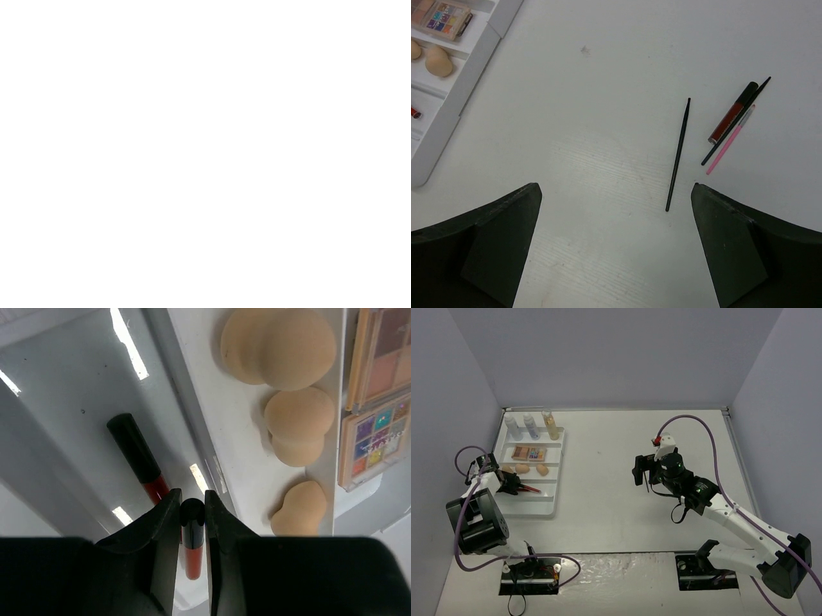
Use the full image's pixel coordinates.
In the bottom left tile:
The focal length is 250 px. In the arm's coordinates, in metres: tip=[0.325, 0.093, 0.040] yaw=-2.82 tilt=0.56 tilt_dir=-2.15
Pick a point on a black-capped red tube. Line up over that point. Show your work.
Black-capped red tube: pixel (191, 545)
Where the gripper would land: (193, 494)
Offset right in the picture ≈ -0.008 m
Offset up in the picture ≈ -0.027 m
Picture right, in the arm's axes = (cos(yaw), sin(yaw)) = (cos(-2.82), sin(-2.82)) = (-0.949, -0.316)
Picture up, in the arm's axes = (-sin(yaw), cos(yaw)) = (0.316, -0.949)
Move = offset right × picture right + offset up × picture up = -0.008 × (-0.949, -0.316) + (-0.027) × (0.316, -0.949) = (-0.001, 0.028) m
Target = tip + move = (0.325, 0.093) + (-0.001, 0.028) = (0.324, 0.121) m
Distance to move = √((-0.001)² + 0.028²) = 0.028 m
Lined up before moving (within 0.02 m)? 0.028 ≥ 0.02, so no
